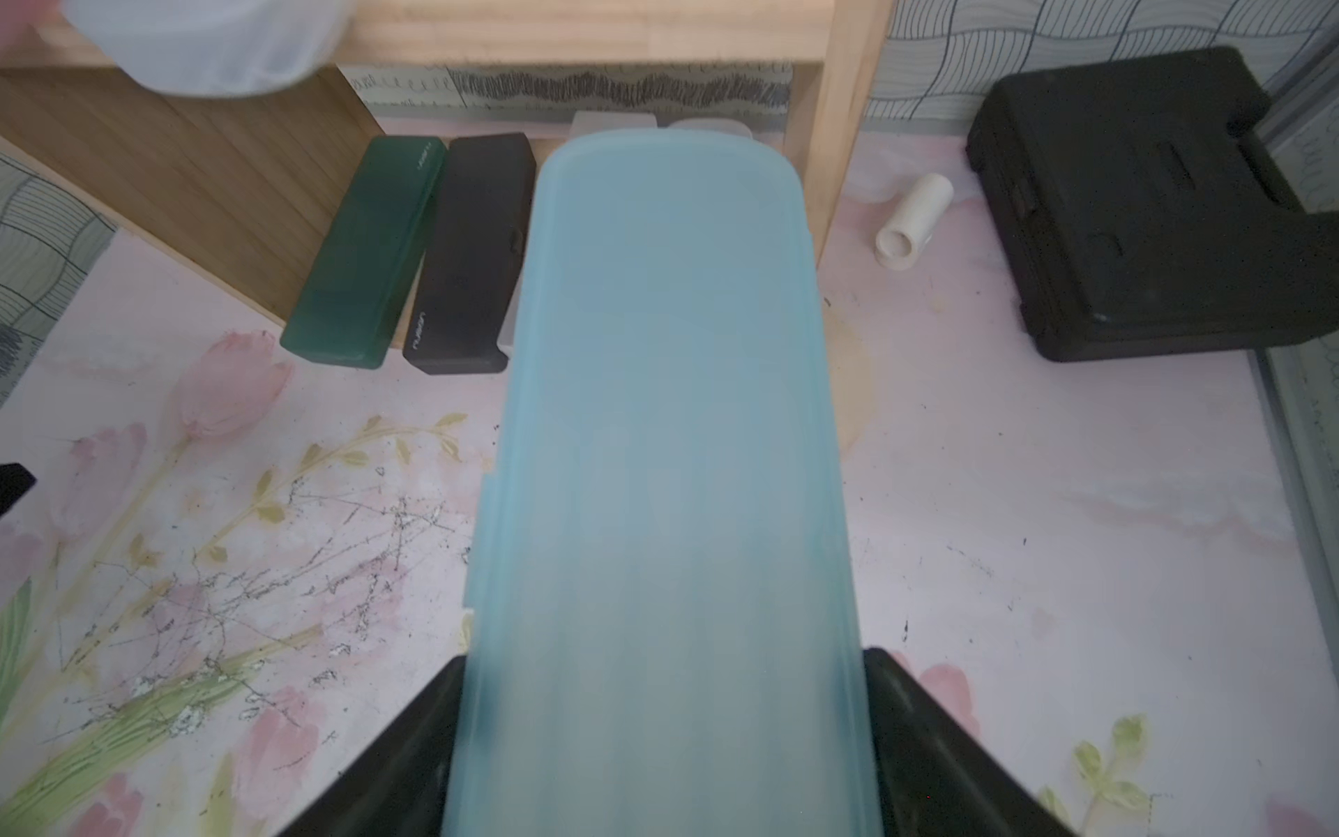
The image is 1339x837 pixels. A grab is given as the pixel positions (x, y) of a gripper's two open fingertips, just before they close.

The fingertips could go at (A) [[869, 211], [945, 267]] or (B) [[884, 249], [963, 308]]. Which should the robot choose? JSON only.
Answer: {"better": "A", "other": "finger_hits_object"}

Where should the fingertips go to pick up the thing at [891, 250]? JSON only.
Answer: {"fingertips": [[880, 216], [939, 247]]}

